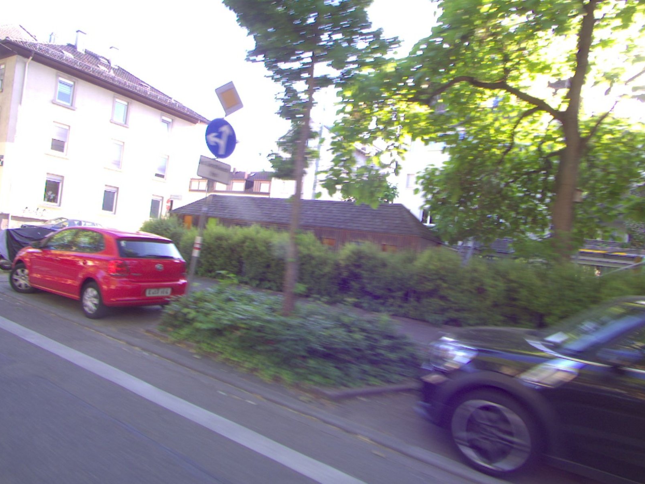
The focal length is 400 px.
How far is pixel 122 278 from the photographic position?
6395mm

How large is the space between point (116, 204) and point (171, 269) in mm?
23407

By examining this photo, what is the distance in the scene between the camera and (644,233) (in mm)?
24505

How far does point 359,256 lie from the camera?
9513mm

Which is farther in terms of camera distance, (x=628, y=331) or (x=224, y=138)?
(x=224, y=138)

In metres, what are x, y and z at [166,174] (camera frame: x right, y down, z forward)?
(-11.67, -4.85, 30.07)

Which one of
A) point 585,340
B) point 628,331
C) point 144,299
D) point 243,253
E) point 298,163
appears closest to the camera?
point 628,331

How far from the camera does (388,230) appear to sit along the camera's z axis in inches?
432

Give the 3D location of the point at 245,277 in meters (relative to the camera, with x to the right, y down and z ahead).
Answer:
(-2.21, 0.98, 11.51)

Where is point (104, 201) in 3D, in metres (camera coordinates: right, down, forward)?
(-14.57, -2.62, 26.91)

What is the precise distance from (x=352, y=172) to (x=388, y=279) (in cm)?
246

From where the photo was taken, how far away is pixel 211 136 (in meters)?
5.99

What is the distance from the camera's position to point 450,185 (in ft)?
36.5

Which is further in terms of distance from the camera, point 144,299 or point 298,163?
point 144,299

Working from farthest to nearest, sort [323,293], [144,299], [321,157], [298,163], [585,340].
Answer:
1. [323,293]
2. [144,299]
3. [321,157]
4. [298,163]
5. [585,340]

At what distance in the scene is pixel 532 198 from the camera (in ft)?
42.8

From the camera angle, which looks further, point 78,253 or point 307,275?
point 307,275

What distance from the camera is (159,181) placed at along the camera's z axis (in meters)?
29.6

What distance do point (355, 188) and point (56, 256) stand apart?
5938mm

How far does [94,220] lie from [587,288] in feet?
90.6

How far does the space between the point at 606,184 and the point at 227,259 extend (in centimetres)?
1141

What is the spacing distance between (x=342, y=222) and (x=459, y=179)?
3595mm

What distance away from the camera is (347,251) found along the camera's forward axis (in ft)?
32.9
